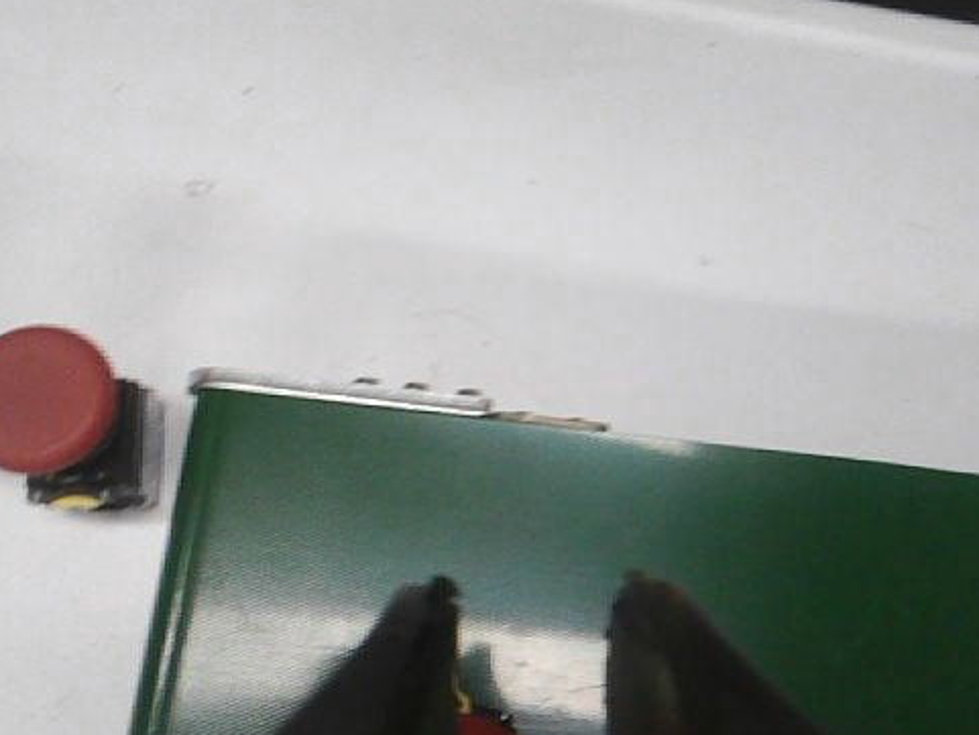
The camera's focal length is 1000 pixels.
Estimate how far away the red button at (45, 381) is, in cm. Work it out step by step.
True size ≈ 3.7 cm
Edge pixels: (3, 467), (71, 332)
Size in pixels = √((71 - 3)² + (467 - 332)²) = 151 px
Depth = focal length × true size / size in pixels = 1000 × 3.7 / 151 = 24.5 cm
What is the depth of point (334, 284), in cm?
34.1
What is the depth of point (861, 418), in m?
0.35
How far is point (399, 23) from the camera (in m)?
0.37
